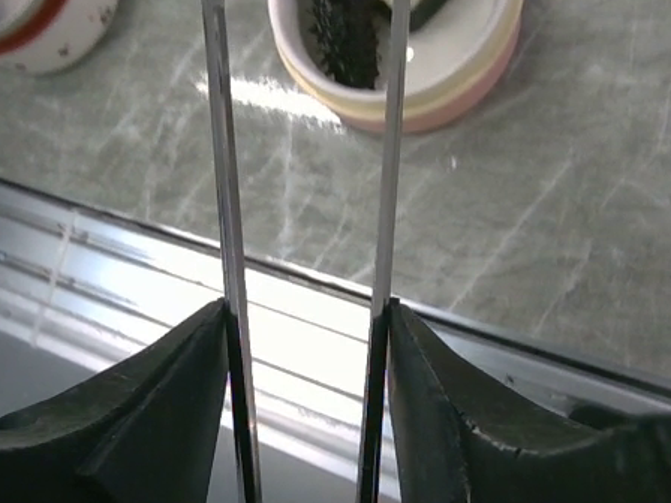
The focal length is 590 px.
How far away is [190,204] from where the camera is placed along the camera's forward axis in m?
0.340

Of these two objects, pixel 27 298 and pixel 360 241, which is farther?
pixel 27 298

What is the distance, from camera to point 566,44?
28.3cm

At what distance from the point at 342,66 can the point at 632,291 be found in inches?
6.66

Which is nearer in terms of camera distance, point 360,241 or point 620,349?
point 620,349

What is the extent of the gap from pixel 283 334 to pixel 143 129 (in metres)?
0.151

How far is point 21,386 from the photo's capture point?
1.196 feet

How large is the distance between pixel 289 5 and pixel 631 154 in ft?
0.569

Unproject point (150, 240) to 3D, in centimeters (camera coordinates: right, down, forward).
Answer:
(-10.9, -0.7, 34.6)

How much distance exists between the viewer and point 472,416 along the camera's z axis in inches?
3.07

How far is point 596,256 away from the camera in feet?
0.901

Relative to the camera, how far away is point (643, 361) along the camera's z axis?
26.7 centimetres

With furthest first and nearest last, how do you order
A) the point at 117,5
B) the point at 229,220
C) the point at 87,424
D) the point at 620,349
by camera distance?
the point at 117,5 → the point at 229,220 → the point at 620,349 → the point at 87,424

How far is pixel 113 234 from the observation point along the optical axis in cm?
35.4

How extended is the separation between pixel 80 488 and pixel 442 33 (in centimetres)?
26.9

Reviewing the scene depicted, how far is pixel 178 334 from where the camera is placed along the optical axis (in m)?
0.120

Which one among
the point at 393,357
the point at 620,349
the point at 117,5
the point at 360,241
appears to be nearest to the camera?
the point at 393,357

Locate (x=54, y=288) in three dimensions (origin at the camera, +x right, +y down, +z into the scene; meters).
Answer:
(-0.175, 0.023, 0.363)

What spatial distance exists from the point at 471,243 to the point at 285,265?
9.9 cm

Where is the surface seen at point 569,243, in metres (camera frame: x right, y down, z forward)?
(0.111, -0.004, 0.279)

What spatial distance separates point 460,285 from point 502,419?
218mm

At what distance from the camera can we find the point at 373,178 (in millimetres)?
308

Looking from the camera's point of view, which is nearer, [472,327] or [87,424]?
[87,424]
